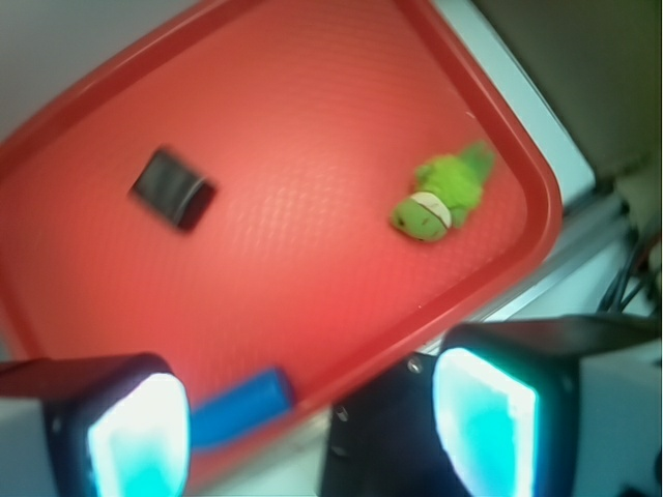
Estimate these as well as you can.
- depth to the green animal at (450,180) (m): 0.218
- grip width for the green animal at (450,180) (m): 0.045
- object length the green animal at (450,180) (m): 0.073
